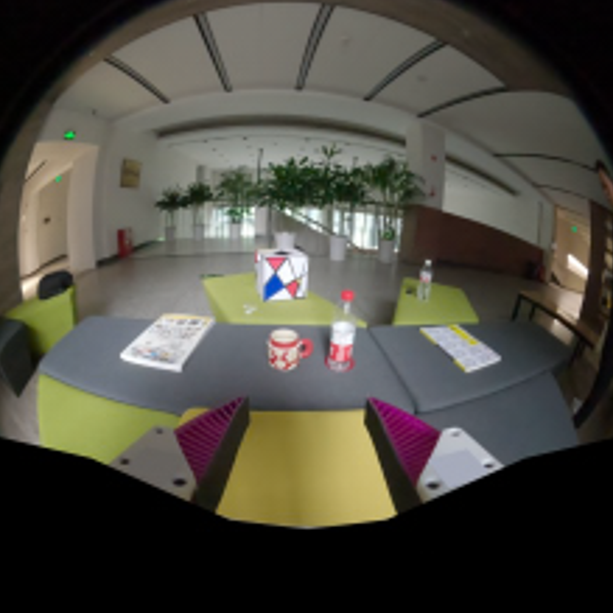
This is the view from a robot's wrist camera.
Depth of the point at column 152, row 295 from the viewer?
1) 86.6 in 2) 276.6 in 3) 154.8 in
1
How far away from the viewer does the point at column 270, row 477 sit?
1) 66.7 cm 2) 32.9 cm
2
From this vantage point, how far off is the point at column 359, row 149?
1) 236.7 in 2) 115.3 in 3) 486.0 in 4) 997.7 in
1
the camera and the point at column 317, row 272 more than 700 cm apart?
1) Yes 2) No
2
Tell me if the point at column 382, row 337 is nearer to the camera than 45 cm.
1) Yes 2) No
2
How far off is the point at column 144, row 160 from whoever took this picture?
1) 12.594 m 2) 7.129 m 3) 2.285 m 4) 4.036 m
4
